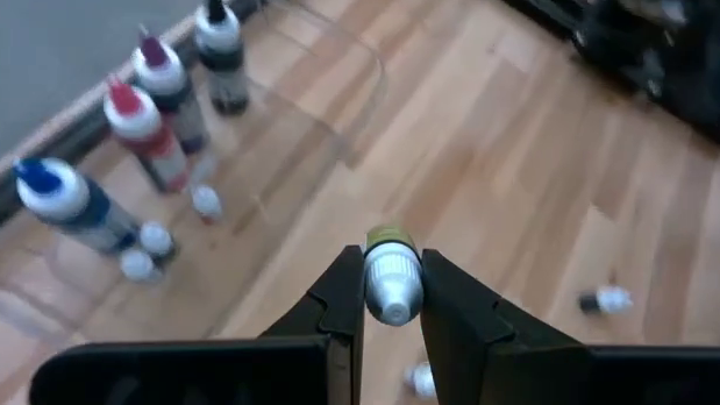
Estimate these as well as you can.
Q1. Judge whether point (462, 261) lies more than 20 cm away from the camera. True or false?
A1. true

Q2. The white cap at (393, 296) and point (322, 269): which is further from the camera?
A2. Point (322, 269) is deeper.

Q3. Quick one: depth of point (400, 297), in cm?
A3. Its depth is about 8.7 cm.

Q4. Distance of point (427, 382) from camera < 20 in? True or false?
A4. true

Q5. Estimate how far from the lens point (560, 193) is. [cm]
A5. That's 39.3 cm.

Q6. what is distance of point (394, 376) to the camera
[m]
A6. Somewhere near 0.296 m.

